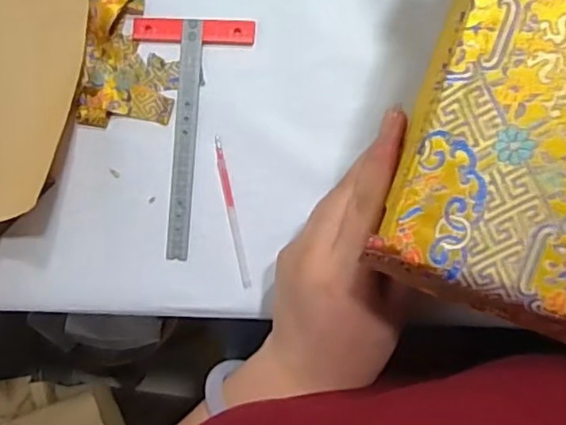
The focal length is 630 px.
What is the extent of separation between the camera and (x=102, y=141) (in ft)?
1.474

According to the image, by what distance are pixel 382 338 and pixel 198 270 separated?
0.501ft

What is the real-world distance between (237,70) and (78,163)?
0.136m

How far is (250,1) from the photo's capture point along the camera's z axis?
44.1 cm

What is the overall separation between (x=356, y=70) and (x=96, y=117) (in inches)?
7.33

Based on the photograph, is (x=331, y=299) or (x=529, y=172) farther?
(x=331, y=299)

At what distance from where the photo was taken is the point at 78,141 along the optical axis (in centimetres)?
45.1

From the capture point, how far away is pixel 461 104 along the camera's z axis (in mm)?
250

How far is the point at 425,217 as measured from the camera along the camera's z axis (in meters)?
0.252

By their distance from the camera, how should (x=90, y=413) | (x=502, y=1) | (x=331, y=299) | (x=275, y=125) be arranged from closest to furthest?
(x=502, y=1) < (x=331, y=299) < (x=275, y=125) < (x=90, y=413)

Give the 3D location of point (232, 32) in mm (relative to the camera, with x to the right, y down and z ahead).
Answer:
(-35, -126, 439)

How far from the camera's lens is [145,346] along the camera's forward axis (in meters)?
0.926

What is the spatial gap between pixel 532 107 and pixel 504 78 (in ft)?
0.050

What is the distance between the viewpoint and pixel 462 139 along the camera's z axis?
0.820 feet

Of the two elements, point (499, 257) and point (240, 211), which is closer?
point (499, 257)

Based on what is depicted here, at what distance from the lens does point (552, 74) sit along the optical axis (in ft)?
0.810

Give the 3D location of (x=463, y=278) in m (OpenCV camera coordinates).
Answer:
(0.071, 0.026, 0.252)

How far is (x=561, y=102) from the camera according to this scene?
24.7cm

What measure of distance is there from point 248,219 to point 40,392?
1.818ft

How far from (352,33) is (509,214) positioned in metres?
0.224

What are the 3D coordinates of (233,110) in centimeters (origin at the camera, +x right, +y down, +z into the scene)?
(-3.5, -7.2, 44.0)

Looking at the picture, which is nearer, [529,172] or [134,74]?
[529,172]

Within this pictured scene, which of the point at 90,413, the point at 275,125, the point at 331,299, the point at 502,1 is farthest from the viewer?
the point at 90,413
